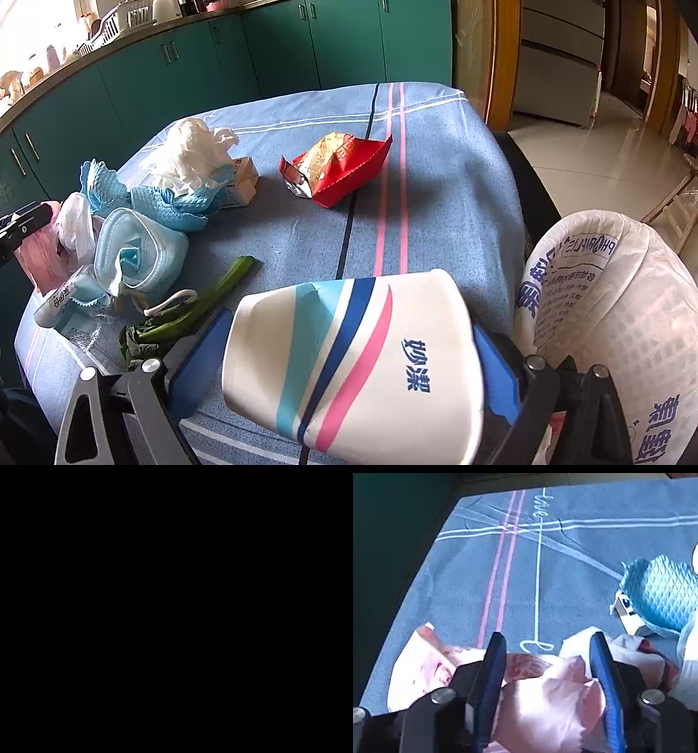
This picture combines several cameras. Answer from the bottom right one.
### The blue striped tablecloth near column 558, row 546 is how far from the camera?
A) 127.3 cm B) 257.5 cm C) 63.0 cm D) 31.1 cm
D)

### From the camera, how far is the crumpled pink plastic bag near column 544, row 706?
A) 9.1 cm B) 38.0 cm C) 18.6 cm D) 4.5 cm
A)

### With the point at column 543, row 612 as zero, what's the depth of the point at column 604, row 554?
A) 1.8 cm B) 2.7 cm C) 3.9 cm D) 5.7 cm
C)

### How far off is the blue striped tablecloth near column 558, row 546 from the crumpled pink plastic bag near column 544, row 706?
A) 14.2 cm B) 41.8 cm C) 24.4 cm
C)

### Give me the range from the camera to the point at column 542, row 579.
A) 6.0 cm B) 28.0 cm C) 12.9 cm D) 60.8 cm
B)

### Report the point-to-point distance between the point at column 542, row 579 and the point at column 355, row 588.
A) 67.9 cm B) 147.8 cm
A)

